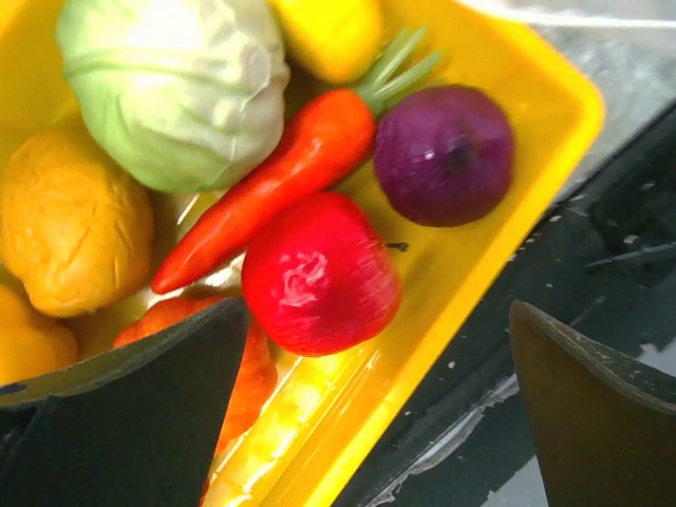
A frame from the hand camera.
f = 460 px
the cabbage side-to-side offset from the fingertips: Left by 7.5 cm.
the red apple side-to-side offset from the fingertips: Left by 2.7 cm.
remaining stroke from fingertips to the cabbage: 7.7 cm.
